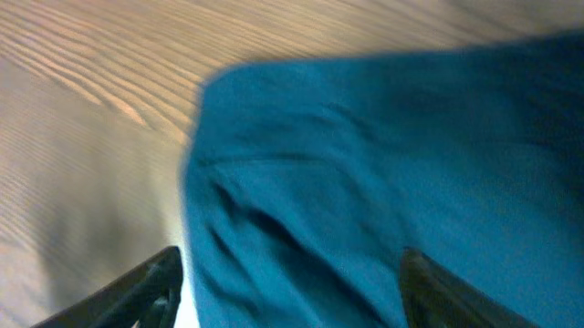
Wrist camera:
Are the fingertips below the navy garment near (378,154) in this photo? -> Yes.
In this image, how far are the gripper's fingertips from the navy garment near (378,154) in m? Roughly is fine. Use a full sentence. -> The separation between the fingertips and the navy garment measures 0.20 m.
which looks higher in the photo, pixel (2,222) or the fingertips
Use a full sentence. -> Pixel (2,222) is higher in the photo.
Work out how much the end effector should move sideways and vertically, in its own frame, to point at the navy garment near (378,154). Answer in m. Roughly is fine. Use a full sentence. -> Aligning the claw with the navy garment near (378,154) in the gripper frame takes 0.08 m right and 0.03 m down.
